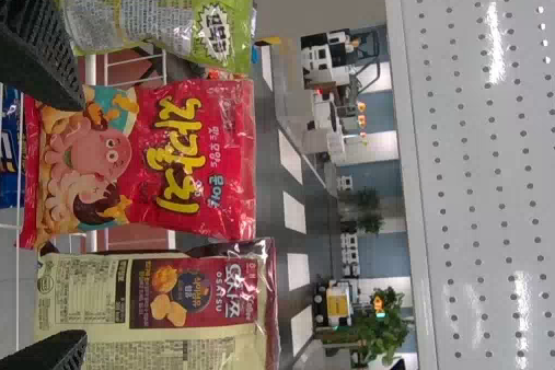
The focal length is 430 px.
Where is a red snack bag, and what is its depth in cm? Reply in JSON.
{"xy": [161, 155], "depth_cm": 39.2}
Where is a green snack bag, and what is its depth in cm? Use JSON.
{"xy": [188, 7], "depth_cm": 43.1}
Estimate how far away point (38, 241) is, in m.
0.40
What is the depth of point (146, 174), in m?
0.39
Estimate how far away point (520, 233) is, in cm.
37.8
